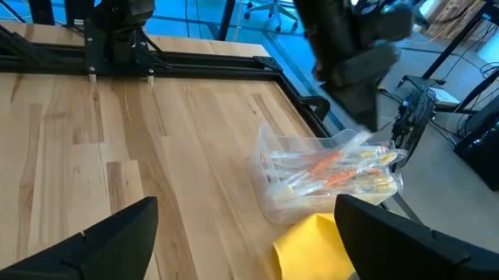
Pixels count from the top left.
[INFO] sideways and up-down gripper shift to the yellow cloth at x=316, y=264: right 11.0 cm; down 20.9 cm
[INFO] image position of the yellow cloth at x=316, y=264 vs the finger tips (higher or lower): lower
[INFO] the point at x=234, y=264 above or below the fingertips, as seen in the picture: below
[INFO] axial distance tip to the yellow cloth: 20.3 cm
